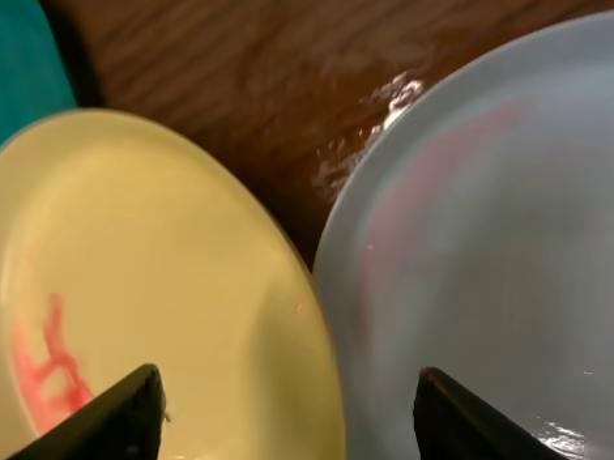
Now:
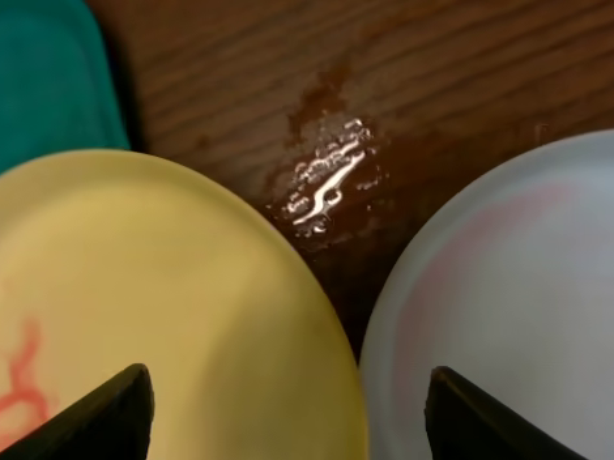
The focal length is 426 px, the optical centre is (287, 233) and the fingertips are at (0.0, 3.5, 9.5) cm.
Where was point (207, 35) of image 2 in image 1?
[148, 4]
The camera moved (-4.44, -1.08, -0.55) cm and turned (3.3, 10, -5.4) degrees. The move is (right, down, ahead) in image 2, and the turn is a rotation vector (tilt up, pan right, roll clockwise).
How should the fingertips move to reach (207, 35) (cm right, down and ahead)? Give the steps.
Same point in image 1: (148, 4)
Lens distortion: small
With the camera's turn undone = (148, 4) rotated by (-3.3, -10, 5.4) degrees = (89, 4)
Disparity in x = 89 - 207 = -118 px
Pixels from centre = 89 - 287 = -198 px
Depth = (focal length * move right - pixels from centre * move ahead) / disparity = (426 * (-4.44) - (-198) * (-0.55)) / (-118) = (-1891.44 - 108.9) / (-118) = -2000.34 / (-118) = 17.0 cm
Right of the camera = (x - centre x) * depth / focal length = (207 - 287) * 17.0 / 426 = -3.2 cm
Down from the camera = (y - centre y) * depth / focal length = (35 - 233) * 17.0 / 426 = -7.9 cm
Offset = (right, down, depth) - fingertips = (-3.2, -7.9, 17.0) - (0.0, 3.5, 9.5) = (-3.2, -11.4, 7.5) cm
If I closed now, would that point be between the fingertips? no
